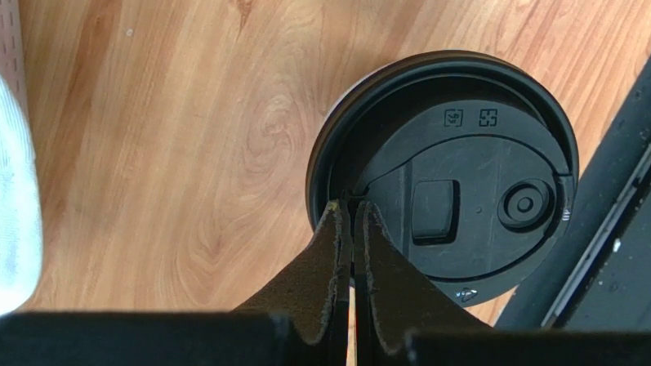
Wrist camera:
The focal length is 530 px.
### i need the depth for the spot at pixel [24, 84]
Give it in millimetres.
275 millimeters.

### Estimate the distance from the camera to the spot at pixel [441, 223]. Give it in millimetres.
161 millimeters.

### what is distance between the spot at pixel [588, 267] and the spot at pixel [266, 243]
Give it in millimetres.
191 millimeters.

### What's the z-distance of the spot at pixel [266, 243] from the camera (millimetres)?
307 millimeters.

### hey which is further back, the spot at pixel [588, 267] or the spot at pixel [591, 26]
The spot at pixel [588, 267].

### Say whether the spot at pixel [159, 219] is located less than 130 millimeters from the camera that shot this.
No.

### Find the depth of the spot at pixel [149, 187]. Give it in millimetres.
297 millimeters.

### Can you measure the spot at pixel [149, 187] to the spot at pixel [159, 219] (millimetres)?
20 millimeters.

